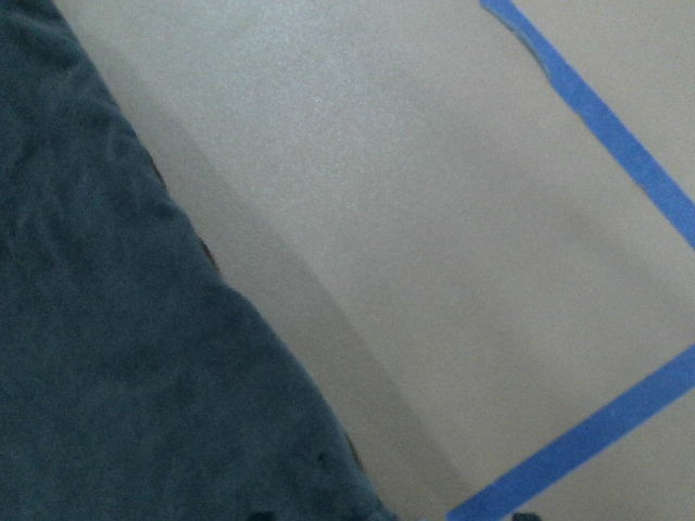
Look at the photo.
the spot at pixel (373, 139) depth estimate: 18.4 cm
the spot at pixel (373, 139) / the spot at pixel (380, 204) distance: 2.5 cm
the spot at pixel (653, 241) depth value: 16.3 cm
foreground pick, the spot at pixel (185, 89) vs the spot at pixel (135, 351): the spot at pixel (135, 351)
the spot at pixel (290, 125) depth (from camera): 18.9 cm
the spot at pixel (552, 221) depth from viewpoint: 16.9 cm
